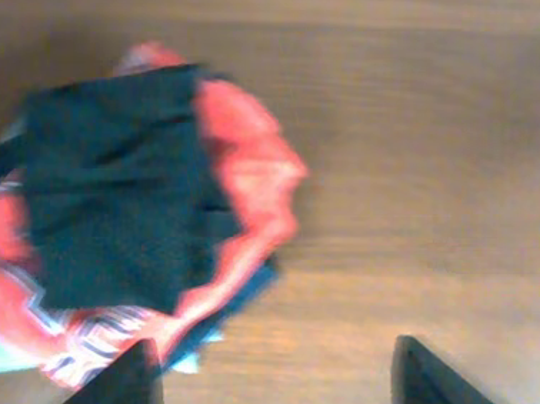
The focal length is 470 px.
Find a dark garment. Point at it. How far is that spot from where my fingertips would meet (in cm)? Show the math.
Where the fingertips would meet: at (276, 362), depth ≈ 9.5 cm
Dark garment: at (130, 217), depth ≈ 31.6 cm
Ahead = object depth − fingertip depth = 31.6 − 9.5 = 22.1 cm
Right of the fingertips ≈ -10.1 cm
Down from the fingertips ≈ -2.0 cm
Distance = √(ahead² + right² + down²) = √(22.1² + (-10.1)² + (-2.0)²) = 24.4 cm
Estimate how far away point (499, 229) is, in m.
0.476
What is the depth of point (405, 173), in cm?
48.6
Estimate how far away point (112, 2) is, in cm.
52.3
